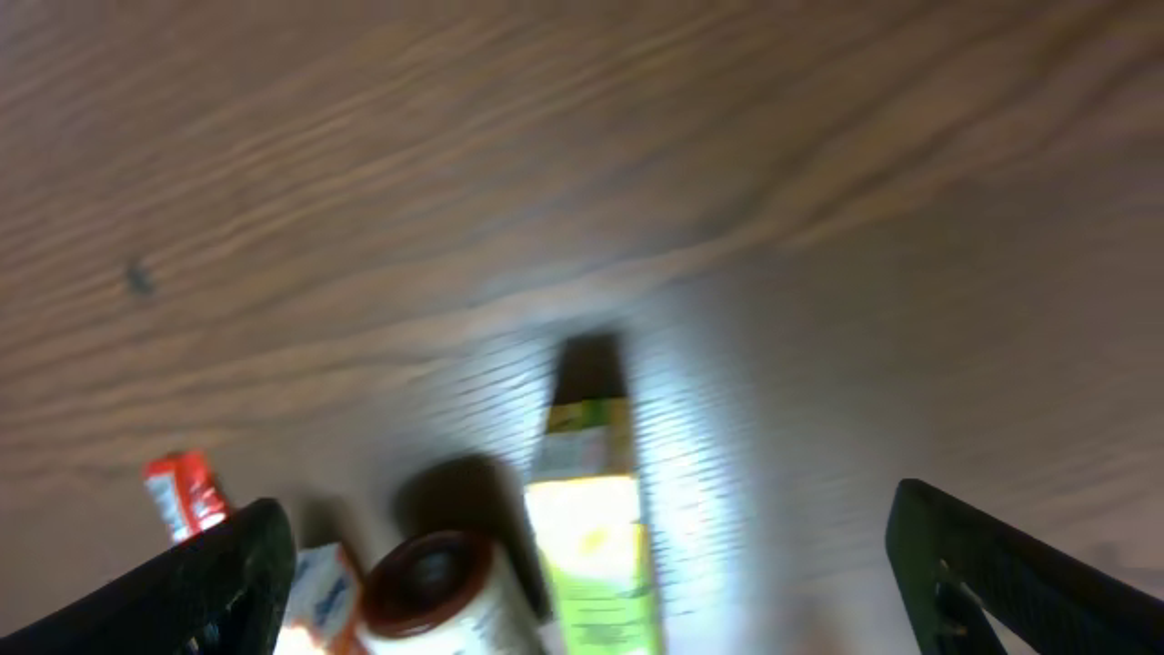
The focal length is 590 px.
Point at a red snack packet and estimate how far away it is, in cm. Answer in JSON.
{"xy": [179, 475], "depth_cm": 28.7}
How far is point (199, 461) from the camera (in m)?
0.284
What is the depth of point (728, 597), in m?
0.290
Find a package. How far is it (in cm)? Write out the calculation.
Position in the image: (592, 537)
Endpoints: (535, 540), (643, 523)
Apparent size = √((643 − 535)² + (540 − 523)²) = 109 px
Real size ≈ 4.0 cm
Distance = focal length × real size ÷ apparent size = 590 × 4.0 ÷ 109 = 21.7 cm
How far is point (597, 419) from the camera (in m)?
0.241
